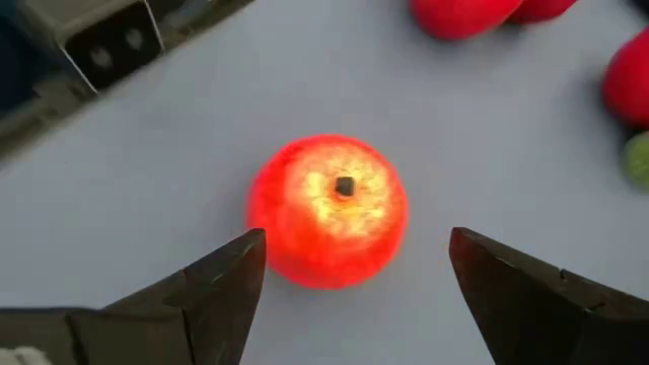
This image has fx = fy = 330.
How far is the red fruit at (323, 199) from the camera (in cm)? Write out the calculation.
True size ~ 6.3 cm
Edges: (294, 142), (364, 280)
Size in pixels = sqrt((364 - 294)**2 + (280 - 142)**2) = 155 px
Distance = focal length * true size / size in pixels = 330 * 6.3 / 155 = 13.4 cm
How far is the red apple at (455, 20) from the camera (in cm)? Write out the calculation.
True size ~ 5.8 cm
Edges: (417, 20), (504, 20)
Size in pixels = 504 - 417 = 87 px
Distance = focal length * true size / size in pixels = 330 * 5.8 / 87 = 22.0 cm
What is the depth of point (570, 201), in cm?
24.4
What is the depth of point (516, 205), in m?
0.227
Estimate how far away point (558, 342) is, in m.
0.063
